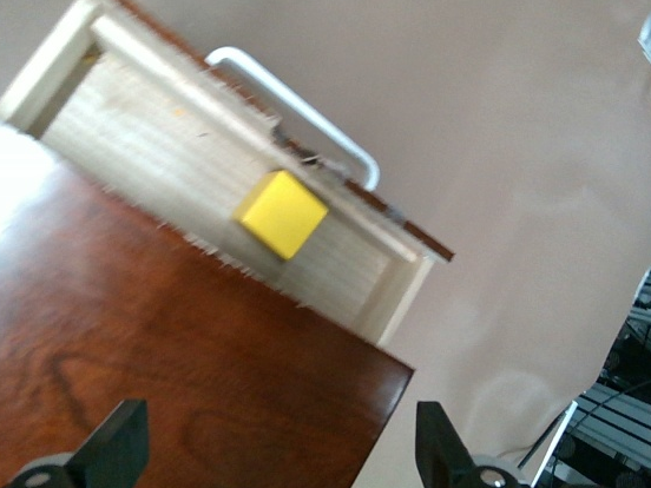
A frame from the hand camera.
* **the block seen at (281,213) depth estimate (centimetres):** 36.0
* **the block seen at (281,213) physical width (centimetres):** 5.7
